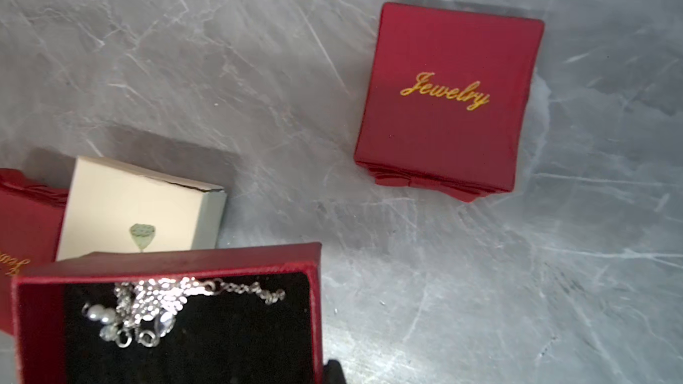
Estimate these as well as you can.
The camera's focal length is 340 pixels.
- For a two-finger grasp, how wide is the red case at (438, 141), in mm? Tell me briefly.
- The red case at (438, 141) measures 82 millimeters across.
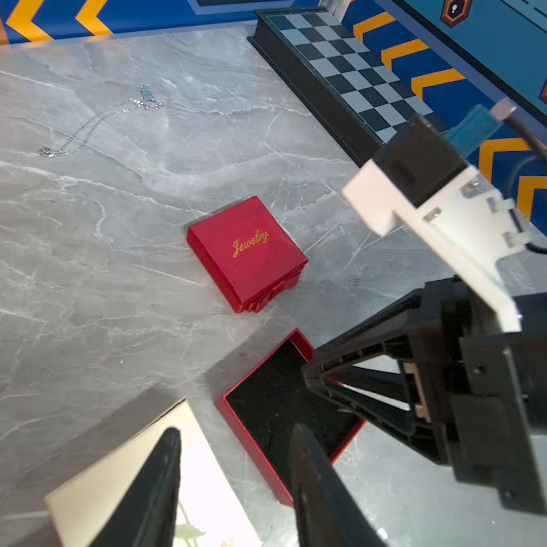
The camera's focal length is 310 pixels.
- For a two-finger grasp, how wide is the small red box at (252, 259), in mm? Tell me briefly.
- The small red box at (252, 259) measures 85 millimeters across.
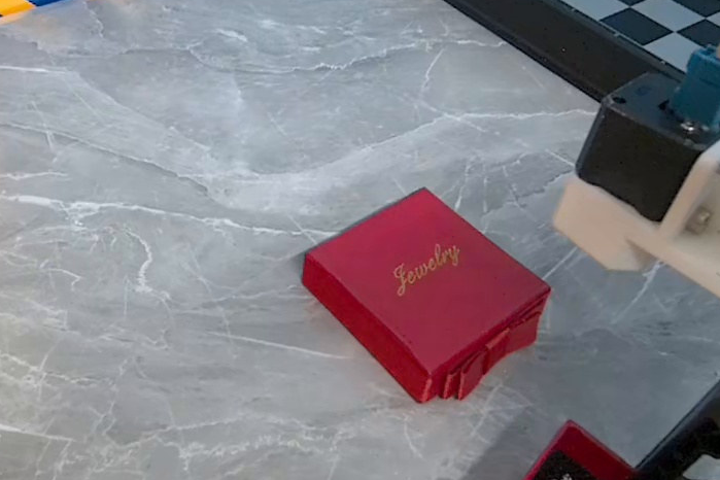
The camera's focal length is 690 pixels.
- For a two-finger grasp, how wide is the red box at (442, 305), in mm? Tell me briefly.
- The red box at (442, 305) measures 92 millimeters across.
